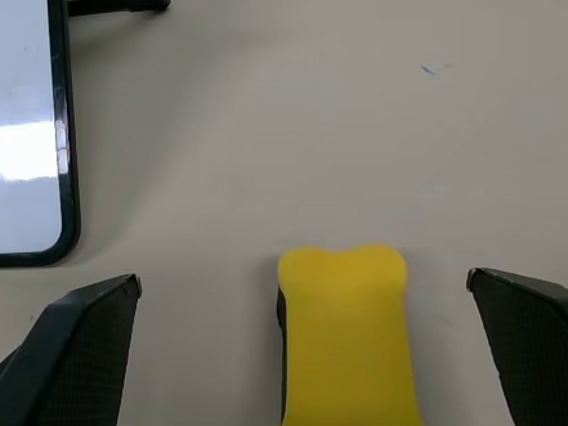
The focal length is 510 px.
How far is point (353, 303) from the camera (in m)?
0.138
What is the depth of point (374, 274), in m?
0.143
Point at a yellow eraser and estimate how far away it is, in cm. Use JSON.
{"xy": [348, 376], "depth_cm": 12.7}
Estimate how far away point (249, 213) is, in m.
0.180
